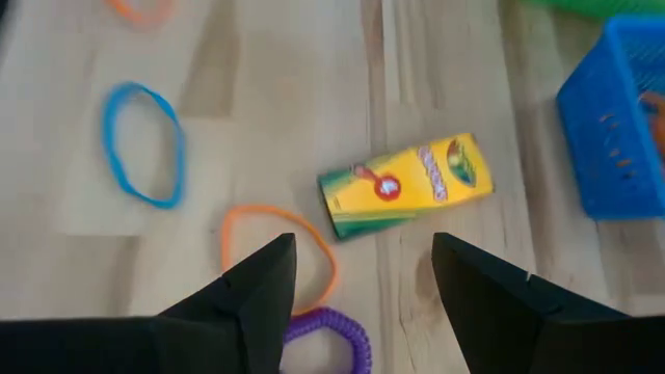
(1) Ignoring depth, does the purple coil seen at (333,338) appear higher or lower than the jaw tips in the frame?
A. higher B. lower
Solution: B
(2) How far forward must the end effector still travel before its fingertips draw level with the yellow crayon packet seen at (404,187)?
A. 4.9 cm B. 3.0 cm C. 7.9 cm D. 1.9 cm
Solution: C
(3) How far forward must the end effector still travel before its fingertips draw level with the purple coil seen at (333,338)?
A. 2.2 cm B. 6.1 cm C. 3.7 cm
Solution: C
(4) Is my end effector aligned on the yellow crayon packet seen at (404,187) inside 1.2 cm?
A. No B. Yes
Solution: A
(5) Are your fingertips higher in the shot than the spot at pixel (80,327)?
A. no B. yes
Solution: B
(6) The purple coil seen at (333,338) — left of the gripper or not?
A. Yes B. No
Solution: A
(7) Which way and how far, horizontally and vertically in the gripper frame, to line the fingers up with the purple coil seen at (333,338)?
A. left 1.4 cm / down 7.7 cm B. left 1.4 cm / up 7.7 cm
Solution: A
